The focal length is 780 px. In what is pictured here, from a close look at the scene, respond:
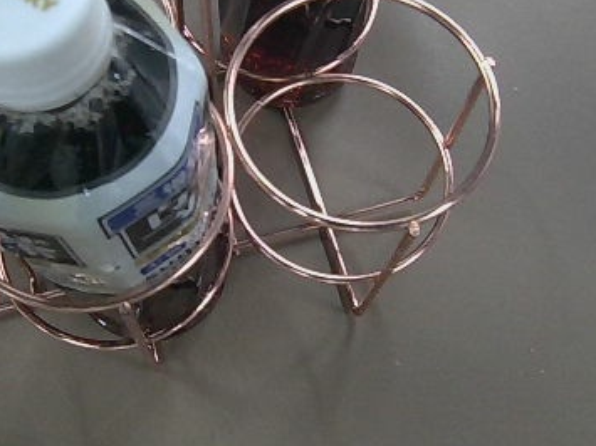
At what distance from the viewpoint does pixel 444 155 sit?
0.306 m

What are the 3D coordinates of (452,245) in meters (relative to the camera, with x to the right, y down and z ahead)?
(0.069, 0.010, 0.355)

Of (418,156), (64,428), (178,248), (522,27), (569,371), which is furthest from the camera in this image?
(522,27)

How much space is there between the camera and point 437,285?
1.142ft

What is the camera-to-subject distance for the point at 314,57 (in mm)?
317

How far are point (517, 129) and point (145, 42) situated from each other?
255 millimetres

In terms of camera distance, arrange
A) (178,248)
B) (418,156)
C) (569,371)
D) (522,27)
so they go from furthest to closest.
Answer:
(522,27) → (418,156) → (569,371) → (178,248)

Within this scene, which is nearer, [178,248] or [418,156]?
[178,248]

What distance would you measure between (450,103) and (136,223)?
23.9cm

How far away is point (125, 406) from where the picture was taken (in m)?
0.320

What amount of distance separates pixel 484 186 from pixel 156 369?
17.0 centimetres

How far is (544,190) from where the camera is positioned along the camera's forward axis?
1.207ft

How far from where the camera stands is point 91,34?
13.6cm

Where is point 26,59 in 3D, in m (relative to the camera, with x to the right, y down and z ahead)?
(-0.046, -0.028, 0.130)

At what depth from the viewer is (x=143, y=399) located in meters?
0.321

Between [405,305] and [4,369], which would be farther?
[405,305]

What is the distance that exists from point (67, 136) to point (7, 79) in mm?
23

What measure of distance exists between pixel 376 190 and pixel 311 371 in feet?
0.291

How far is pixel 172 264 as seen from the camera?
0.223m

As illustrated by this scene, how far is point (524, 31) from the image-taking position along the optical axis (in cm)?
39.8

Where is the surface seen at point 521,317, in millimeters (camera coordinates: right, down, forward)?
(97, 41, 346)

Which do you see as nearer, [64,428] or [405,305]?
[64,428]
